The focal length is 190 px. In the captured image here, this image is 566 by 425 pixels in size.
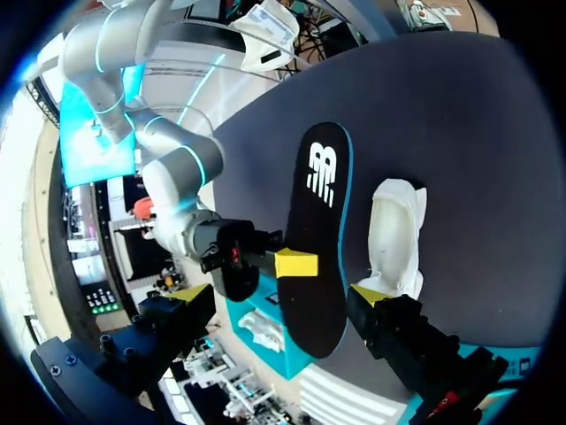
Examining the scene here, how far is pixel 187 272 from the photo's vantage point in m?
5.488

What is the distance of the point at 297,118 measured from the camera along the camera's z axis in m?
0.445

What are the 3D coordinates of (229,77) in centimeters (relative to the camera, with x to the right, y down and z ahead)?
(-74.4, -199.8, 206.5)

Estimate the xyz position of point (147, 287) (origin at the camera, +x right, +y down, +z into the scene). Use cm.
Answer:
(-480.9, 252.3, 510.1)

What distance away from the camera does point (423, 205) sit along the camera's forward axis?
0.838 ft

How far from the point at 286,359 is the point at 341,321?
412 mm

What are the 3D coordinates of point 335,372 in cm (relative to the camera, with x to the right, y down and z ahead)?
(19.2, 55.1, 47.3)

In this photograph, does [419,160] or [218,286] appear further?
[419,160]

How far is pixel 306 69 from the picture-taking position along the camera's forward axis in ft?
1.259

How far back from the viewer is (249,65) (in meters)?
1.039

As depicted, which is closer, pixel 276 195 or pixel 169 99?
pixel 276 195

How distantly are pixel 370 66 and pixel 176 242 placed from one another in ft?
1.676

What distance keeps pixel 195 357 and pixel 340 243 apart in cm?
663.7

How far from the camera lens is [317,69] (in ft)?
1.178

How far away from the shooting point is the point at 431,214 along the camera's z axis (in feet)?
0.836

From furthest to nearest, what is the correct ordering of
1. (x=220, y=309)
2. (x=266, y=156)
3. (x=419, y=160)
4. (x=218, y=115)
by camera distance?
(x=220, y=309) → (x=218, y=115) → (x=266, y=156) → (x=419, y=160)

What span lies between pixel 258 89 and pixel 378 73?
1.805m

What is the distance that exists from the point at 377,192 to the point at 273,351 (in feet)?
2.158

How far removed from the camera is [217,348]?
182.05 inches

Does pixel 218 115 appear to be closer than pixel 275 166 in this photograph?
No

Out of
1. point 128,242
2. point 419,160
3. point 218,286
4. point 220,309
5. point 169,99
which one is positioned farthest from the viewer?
point 128,242

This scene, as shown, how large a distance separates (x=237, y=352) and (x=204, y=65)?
21.306 feet

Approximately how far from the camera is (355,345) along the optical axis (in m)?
0.408
